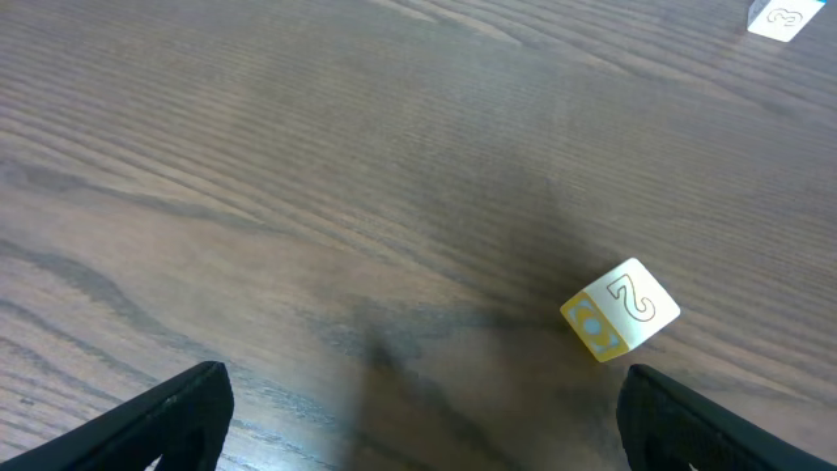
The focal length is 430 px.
[request] Tell me the along-axis distance from the gripper's tips to the cube at x=623, y=308.
[reply] 7.0 centimetres
[request] How far should you strafe to line up with the cube at x=623, y=308?
[reply] Right 8.2 centimetres
